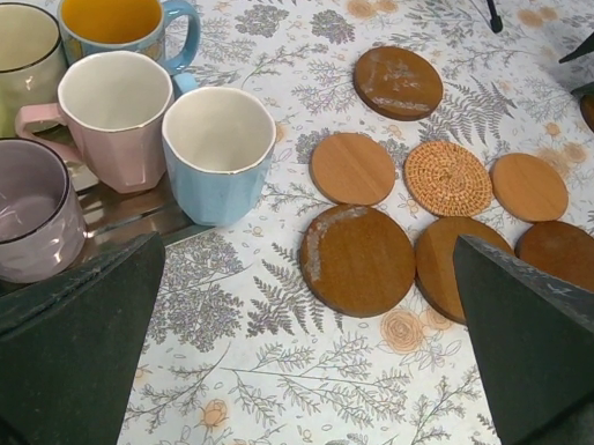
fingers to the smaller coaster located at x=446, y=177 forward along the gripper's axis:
26.8 cm.
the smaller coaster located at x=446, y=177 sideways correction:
Right: 14.4 cm.
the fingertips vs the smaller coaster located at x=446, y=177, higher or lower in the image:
Lower.
